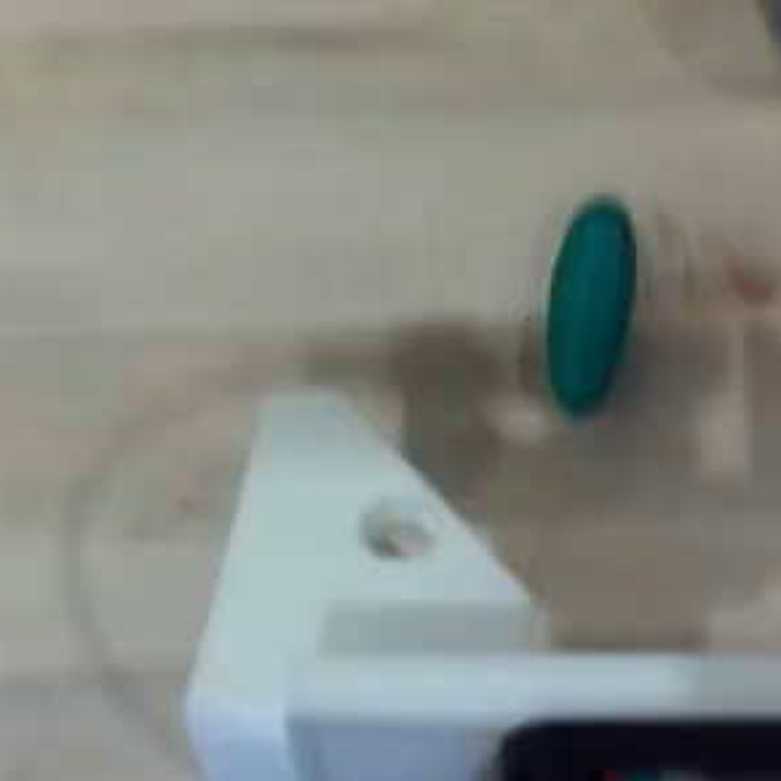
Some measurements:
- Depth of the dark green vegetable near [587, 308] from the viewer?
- Around 37.6 cm.
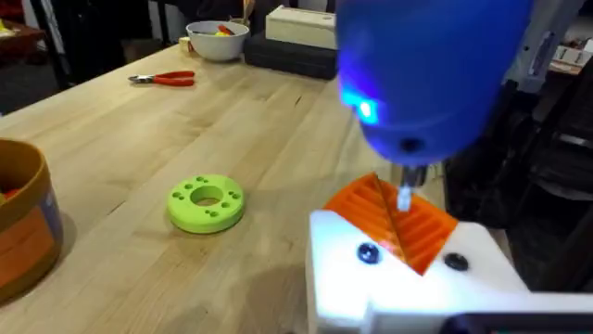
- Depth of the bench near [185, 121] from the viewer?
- Around 58.6 cm.
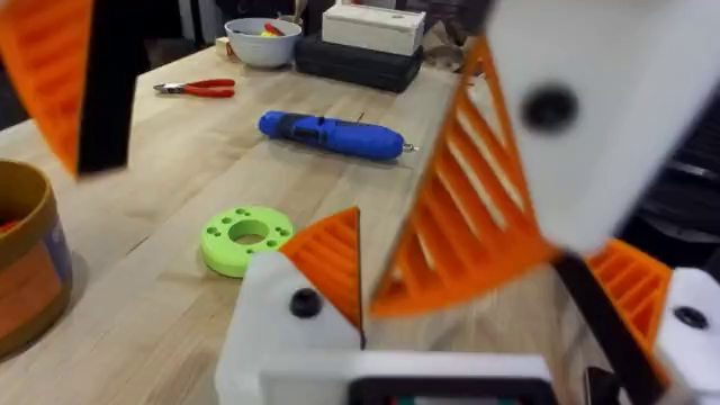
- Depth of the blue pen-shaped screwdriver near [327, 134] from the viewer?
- Around 55.7 cm.
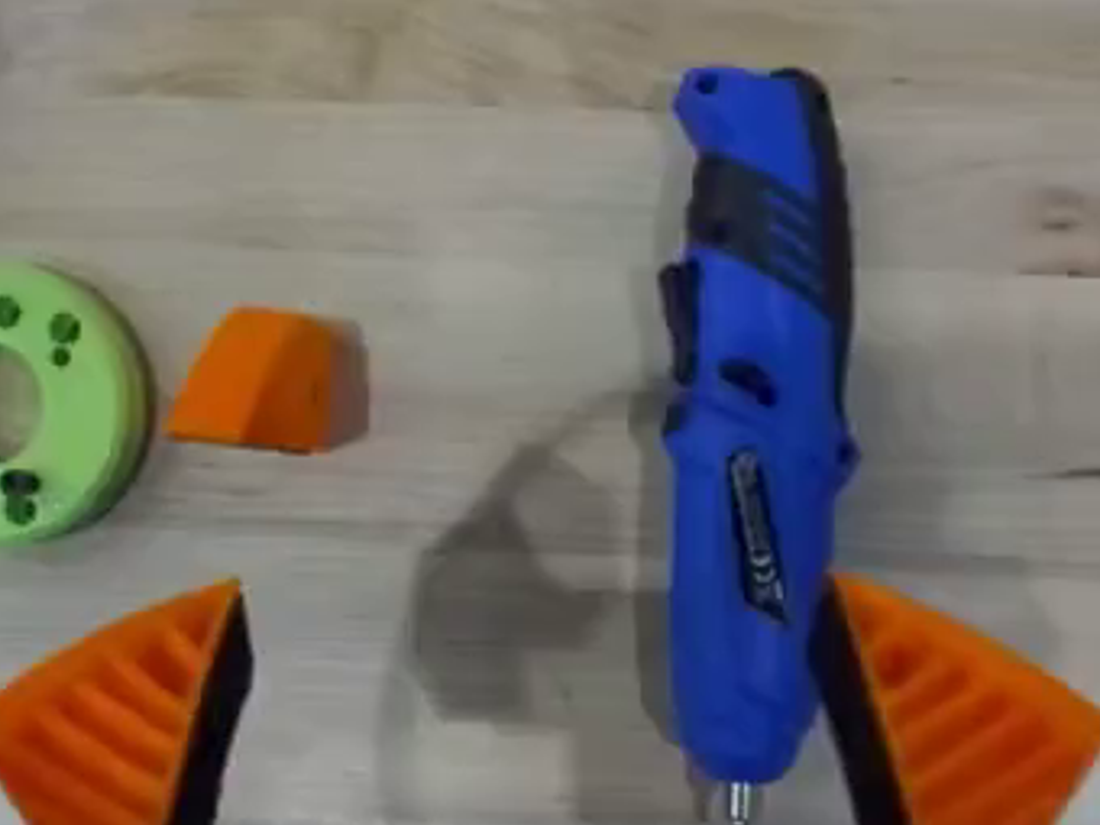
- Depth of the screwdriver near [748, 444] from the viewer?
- Around 32.9 cm.
